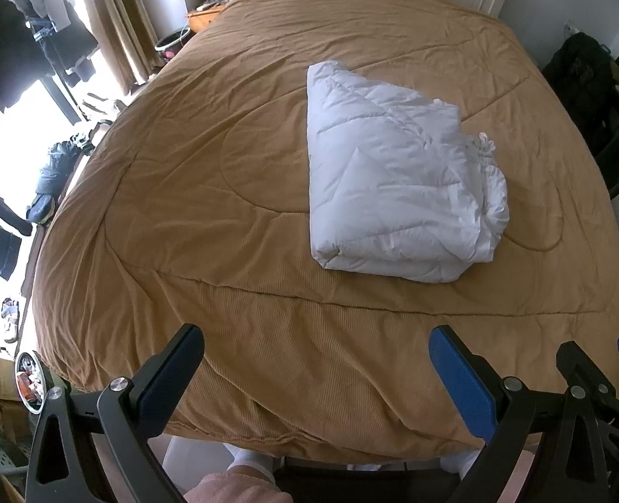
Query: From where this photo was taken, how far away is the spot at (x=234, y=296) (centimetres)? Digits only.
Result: 36.5
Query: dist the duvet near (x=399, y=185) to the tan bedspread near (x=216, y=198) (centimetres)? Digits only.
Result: 29.0
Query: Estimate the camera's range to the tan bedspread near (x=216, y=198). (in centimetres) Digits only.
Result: 43.1
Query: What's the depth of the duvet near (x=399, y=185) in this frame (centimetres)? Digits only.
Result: 31.7
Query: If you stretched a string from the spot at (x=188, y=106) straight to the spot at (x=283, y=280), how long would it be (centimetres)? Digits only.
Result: 50.5
